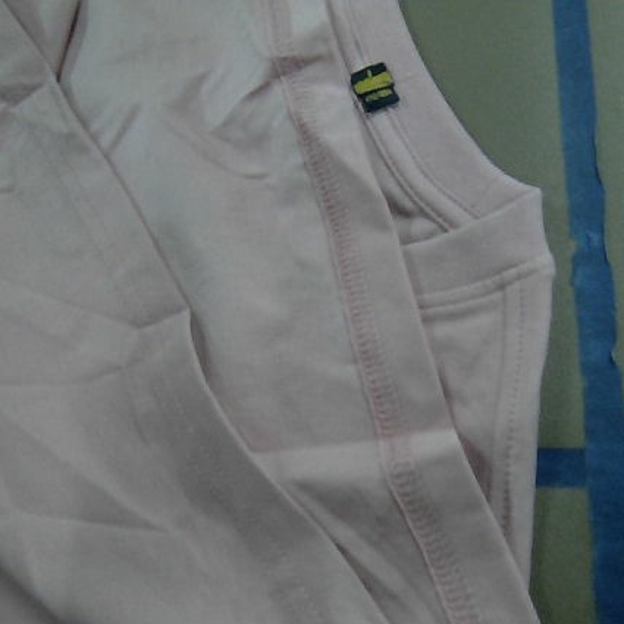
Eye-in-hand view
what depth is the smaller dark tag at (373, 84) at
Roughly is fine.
21 cm.

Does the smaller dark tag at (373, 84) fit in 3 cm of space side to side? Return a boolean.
True

